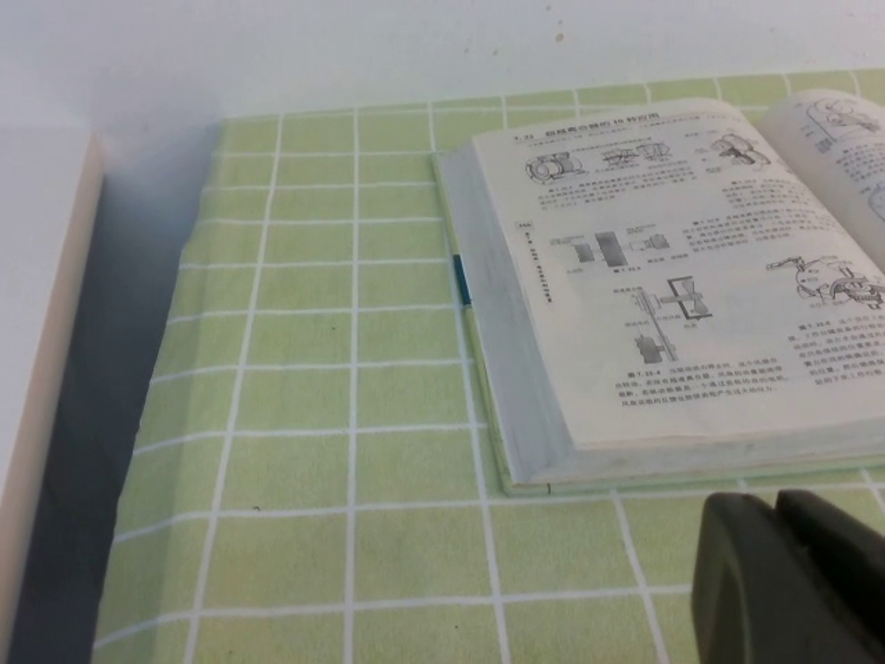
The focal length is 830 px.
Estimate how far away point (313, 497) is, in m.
0.32
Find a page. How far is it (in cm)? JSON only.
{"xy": [705, 305], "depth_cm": 37.6}
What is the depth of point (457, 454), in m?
0.34
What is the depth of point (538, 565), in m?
0.30
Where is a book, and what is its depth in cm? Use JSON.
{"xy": [671, 262], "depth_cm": 40.3}
